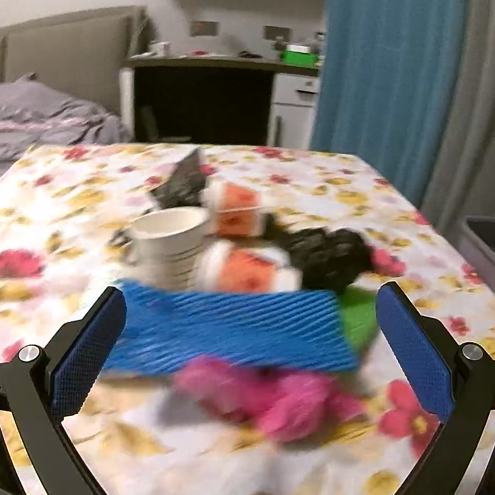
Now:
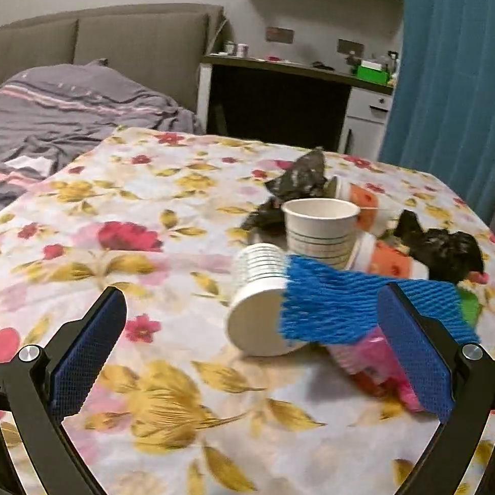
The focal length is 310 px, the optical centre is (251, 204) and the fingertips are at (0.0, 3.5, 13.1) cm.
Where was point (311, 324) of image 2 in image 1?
[129, 353]
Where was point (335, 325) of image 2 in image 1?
[156, 353]
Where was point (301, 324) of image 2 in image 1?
[120, 353]
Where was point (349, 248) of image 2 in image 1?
[195, 263]
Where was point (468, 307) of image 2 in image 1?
[355, 316]
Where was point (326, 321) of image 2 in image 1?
[145, 349]
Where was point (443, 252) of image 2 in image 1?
[313, 257]
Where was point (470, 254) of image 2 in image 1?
[354, 255]
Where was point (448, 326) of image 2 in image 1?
[316, 347]
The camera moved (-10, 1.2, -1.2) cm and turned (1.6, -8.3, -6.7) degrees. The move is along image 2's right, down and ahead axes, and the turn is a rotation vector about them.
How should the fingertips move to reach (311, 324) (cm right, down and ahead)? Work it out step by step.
In image 1: (129, 353)
Lens distortion: too large to triangulate
Depth ~ 17.9 cm
Right of the camera ~ 3.8 cm
Down from the camera ~ 7.5 cm
From the fingertips = (right, down, depth) - fingertips = (3.8, 7.5, 17.9) - (0.0, 3.5, 13.1) = (3.8, 4.0, 4.8) cm
Between the fingers? no
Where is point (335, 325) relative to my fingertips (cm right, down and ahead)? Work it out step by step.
In image 1: (156, 353)
Lens distortion: too large to triangulate
Depth ~ 18.2 cm
Right of the camera ~ 5.4 cm
Down from the camera ~ 7.8 cm
From the fingertips = (right, down, depth) - fingertips = (5.4, 7.8, 18.2) - (0.0, 3.5, 13.1) = (5.4, 4.3, 5.1) cm
Between the fingers? no
